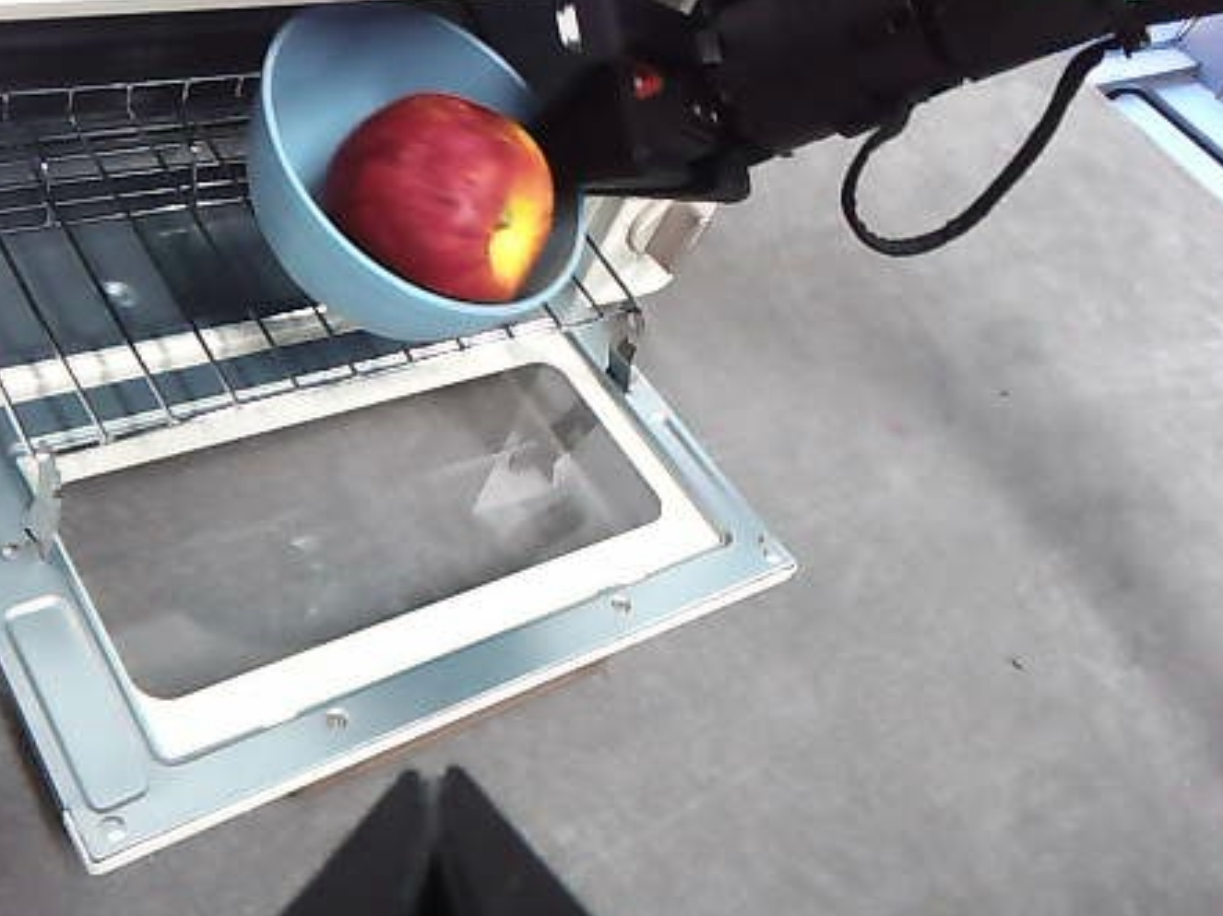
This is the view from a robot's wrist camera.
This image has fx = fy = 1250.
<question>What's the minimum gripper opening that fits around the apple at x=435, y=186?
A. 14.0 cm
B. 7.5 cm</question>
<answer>B.</answer>
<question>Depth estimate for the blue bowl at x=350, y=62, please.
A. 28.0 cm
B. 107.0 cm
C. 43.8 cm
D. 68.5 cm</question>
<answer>C.</answer>
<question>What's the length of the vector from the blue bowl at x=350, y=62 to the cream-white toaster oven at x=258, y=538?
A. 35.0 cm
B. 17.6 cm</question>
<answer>B.</answer>
